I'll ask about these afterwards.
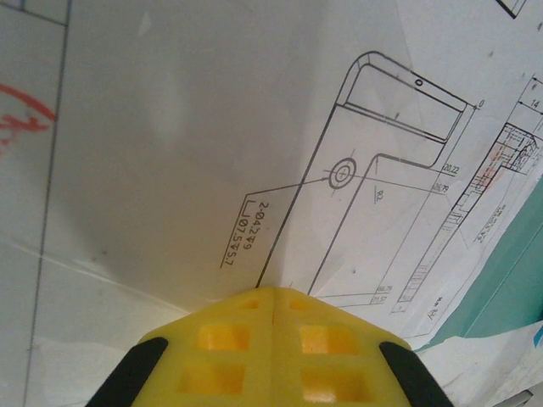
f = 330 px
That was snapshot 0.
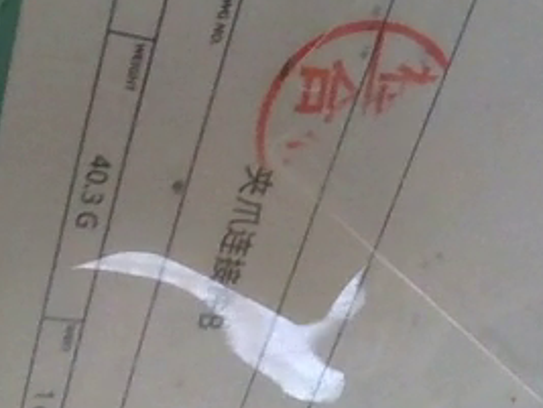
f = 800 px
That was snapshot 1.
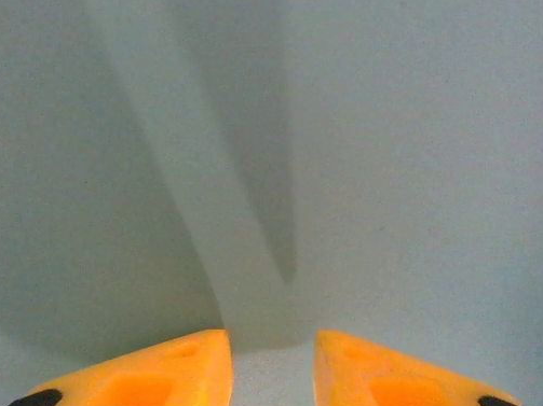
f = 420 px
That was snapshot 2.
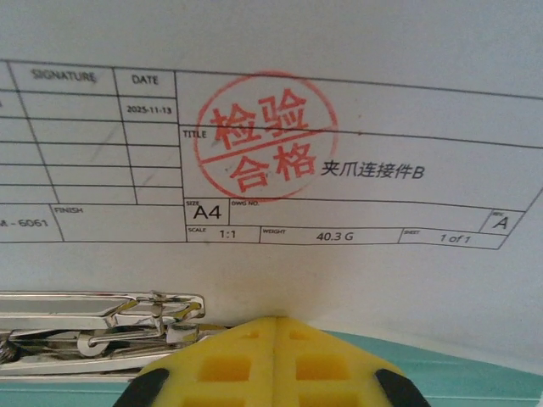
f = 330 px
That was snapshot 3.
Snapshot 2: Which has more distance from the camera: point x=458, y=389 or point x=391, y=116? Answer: point x=391, y=116
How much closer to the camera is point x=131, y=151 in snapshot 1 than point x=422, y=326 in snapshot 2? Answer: 22 millimetres
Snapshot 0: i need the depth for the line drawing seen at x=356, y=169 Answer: roughly 95 millimetres
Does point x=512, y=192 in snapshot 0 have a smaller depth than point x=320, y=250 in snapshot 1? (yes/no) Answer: no
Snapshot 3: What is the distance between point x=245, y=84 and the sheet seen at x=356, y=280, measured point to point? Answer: roughly 56 millimetres
